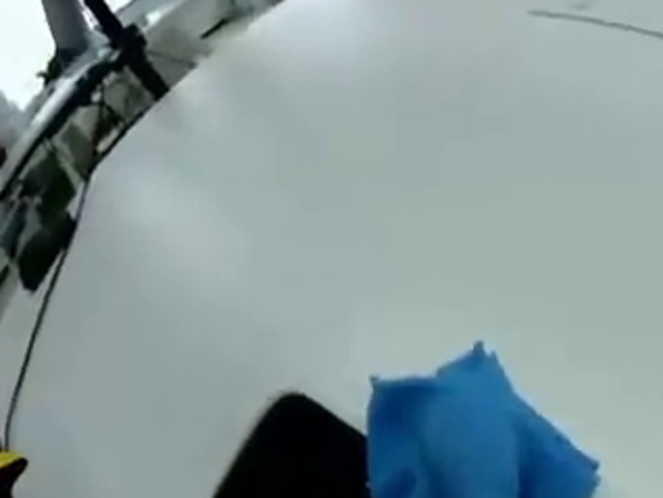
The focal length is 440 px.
Which is further off, the white table at (647, 209) or the cloth at (470, 457)? Reply in plain English. The farther one is the white table.
Which is further off, the spot at pixel (538, 280) or the spot at pixel (105, 376)? Reply in plain English. The farther one is the spot at pixel (105, 376).
Which is further off, the spot at pixel (634, 13) or the spot at pixel (634, 155)? Reply in plain English. The farther one is the spot at pixel (634, 13).
Which is further off, the spot at pixel (201, 309) or the spot at pixel (555, 328)? Reply in plain English. The farther one is the spot at pixel (201, 309).
